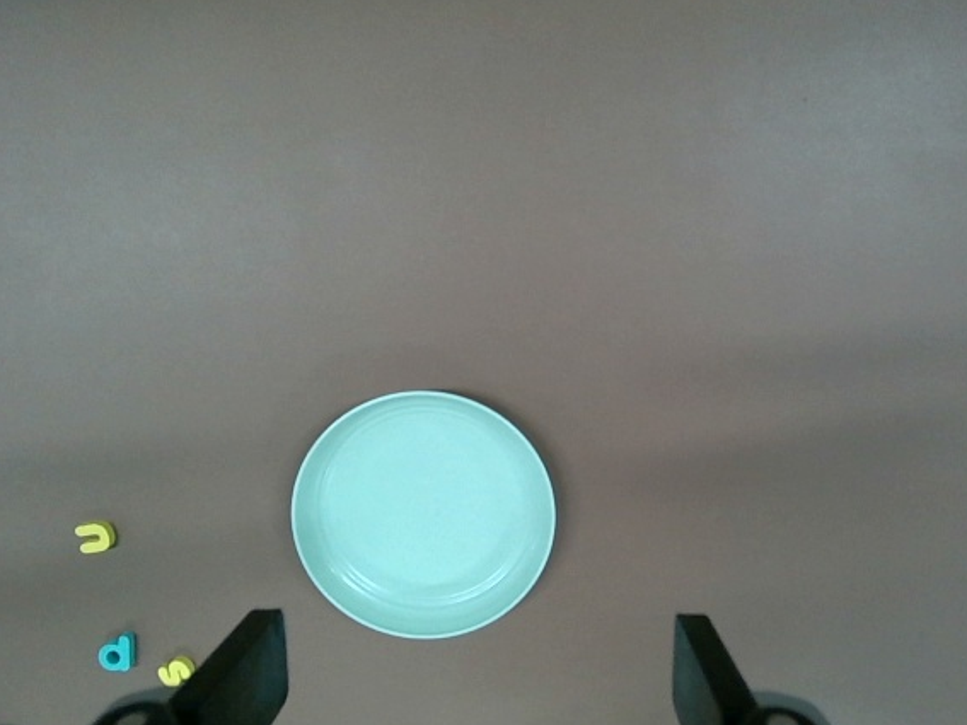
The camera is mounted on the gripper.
Is the blue plate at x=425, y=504 located on the left relative to the gripper in this image? (Y/N) Answer: Y
I need the approach-axis distance from the fingertips to the blue plate. Use inches. Number only. Answer: 13.7
